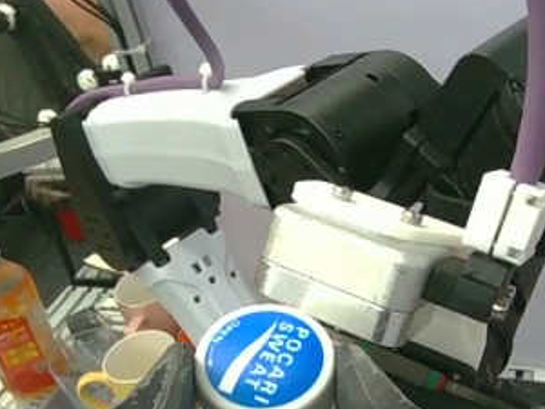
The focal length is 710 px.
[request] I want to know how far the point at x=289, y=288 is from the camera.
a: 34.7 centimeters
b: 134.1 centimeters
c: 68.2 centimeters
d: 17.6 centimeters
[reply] d
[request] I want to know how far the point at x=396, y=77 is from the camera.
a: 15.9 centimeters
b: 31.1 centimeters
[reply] b
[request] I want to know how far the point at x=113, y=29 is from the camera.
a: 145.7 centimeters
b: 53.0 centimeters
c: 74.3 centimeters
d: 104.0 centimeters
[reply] c
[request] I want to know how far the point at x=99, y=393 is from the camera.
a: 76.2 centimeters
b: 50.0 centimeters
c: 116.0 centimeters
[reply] a
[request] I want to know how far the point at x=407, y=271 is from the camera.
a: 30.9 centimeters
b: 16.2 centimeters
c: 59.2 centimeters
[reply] b
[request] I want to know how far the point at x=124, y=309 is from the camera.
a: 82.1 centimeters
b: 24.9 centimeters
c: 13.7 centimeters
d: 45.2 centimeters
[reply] a
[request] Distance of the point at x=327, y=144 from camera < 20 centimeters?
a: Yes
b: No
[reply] b
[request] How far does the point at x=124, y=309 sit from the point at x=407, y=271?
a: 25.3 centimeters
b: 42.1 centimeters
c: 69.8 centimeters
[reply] c
